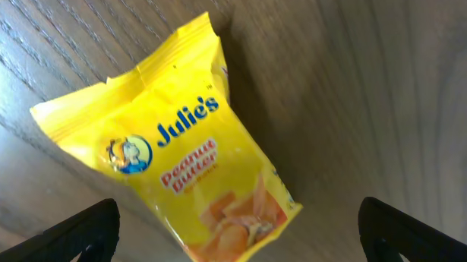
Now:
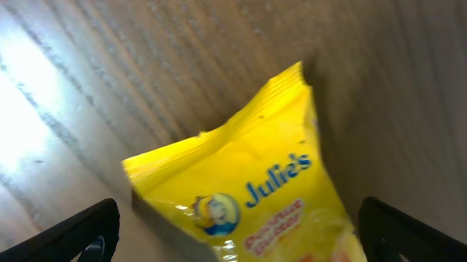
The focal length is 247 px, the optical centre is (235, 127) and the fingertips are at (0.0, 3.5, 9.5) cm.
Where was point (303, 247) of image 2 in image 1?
[223, 185]
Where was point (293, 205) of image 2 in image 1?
[206, 145]
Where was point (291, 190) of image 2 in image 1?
[201, 131]
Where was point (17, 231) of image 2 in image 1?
out of view
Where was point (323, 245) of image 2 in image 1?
[244, 183]
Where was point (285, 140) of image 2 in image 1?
[193, 84]
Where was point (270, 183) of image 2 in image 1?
[180, 124]
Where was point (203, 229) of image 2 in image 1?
[119, 170]
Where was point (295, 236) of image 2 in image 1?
[213, 175]
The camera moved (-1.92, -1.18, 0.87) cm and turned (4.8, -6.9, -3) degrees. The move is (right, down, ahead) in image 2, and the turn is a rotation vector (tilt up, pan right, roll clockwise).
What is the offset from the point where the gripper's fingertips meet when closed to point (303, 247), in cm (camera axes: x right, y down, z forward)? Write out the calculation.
Match in image 1: (223, 185)
Lens distortion: small
Corrected for the turn = (223, 185) rotated by (-4.8, 6.9, 3) degrees = (249, 207)
Shift in x = 249 - 303 = -54 px
Pixels from centre = 249 - 235 = 14 px
Depth = (focal length × move right - pixels from centre × move ahead) / shift = (247 × (-1.92) - 14 × 0.87) / (-54) = (-474.24 - 12.18) / (-54) = -486.42 / (-54) = 9.0 cm
Right of the camera = (x - centre x) × depth / focal length = (303 - 235) × 9.0 / 247 = 2.5 cm
Down from the camera = (y - centre y) × depth / focal length = (247 - 127) × 9.0 / 247 = 4.4 cm
Offset = (right, down, depth) - fingertips = (2.5, 4.4, 9.0) - (0.0, 3.5, 9.5) = (2.5, 0.9, -0.5) cm
Is that point where the fingertips would close? maybe
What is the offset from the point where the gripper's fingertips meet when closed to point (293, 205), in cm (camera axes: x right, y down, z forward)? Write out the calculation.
Match in image 1: (206, 145)
Lens distortion: small
Corrected for the turn = (206, 145) rotated by (-4.8, 6.9, 3) degrees = (234, 165)
Shift in x = 234 - 293 = -59 px
Pixels from centre = 234 - 235 = -1 px
Depth = (focal length × move right - pixels from centre × move ahead) / shift = (247 × (-1.92) - (-1) × 0.87) / (-59) = (-474.24 - (-0.87)) / (-59) = -473.37 / (-59) = 8.0 cm
Right of the camera = (x - centre x) × depth / focal length = (293 - 235) × 8.0 / 247 = 1.9 cm
Down from the camera = (y - centre y) × depth / focal length = (205 - 127) × 8.0 / 247 = 2.5 cm
Offset = (right, down, depth) - fingertips = (1.9, 2.5, 8.0) - (0.0, 3.5, 9.5) = (1.9, -1.0, -1.5) cm
Is that point where the fingertips would close? maybe
